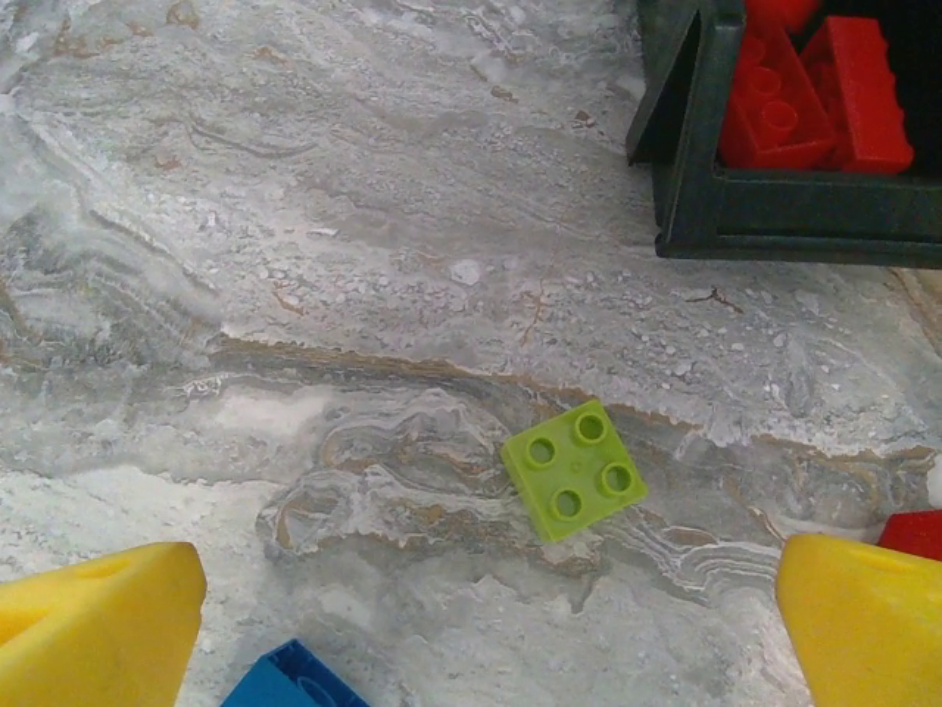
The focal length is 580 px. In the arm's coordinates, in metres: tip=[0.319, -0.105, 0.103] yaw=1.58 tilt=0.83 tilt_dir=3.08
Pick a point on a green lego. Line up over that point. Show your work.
Green lego: pixel (574, 472)
Spot straight below the gripper: (464, 578)
Offset right in the image ≈ 0.031 m
Offset up in the image ≈ 0.029 m
Image right, in the arm's axes = (cos(yaw), sin(yaw)) = (cos(1.58), sin(1.58)) = (-0.009, 1.000)
Image up, in the arm's axes = (-sin(yaw), cos(yaw)) = (-1.000, -0.009)
Move = offset right × image right + offset up × image up = 0.031 × (-0.009, 1.000) + 0.029 × (-1.000, -0.009) = (-0.029, 0.031) m
New position = tip + move = (0.319, -0.105) + (-0.029, 0.031) = (0.290, -0.074) m
Length of the move = √((-0.029)² + 0.031²) = 0.042 m
Already lined up (within 0.02 m)? 0.042 ≥ 0.02, so no
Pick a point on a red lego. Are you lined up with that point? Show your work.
Red lego: pixel (851, 77)
Spot straight below the gripper: (464, 578)
Offset right in the image ≈ 0.134 m
Offset up in the image ≈ 0.166 m
Image right, in the arm's axes = (cos(yaw), sin(yaw)) = (cos(1.58), sin(1.58)) = (-0.009, 1.000)
Image up, in the arm's axes = (-sin(yaw), cos(yaw)) = (-1.000, -0.009)
Move = offset right × image right + offset up × image up = 0.134 × (-0.009, 1.000) + 0.166 × (-1.000, -0.009) = (-0.167, 0.133) m
New position = tip + move = (0.319, -0.105) + (-0.167, 0.133) = (0.152, 0.028) m
Length of the move = √((-0.167)² + 0.133²) = 0.213 m
Lined up (within 0.02 m)? 0.213 ≥ 0.02, so no
